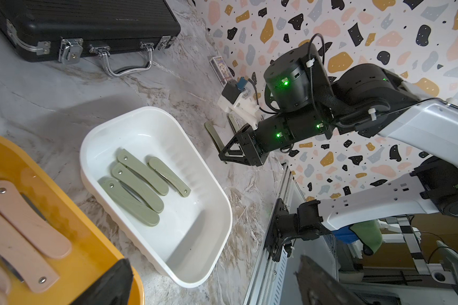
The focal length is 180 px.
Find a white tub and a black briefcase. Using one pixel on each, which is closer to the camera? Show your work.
White tub: at (181, 245), depth ≈ 31.1 cm
Black briefcase: at (61, 30), depth ≈ 22.0 cm
Comparison: 22.0 < 31.1
Closer: black briefcase
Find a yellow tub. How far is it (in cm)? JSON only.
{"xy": [94, 253], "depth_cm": 20.4}
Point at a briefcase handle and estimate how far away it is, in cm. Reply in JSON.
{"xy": [102, 51], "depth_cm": 28.2}
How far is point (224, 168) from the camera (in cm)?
46.8
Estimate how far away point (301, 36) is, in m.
0.575
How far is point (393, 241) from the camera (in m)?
1.072
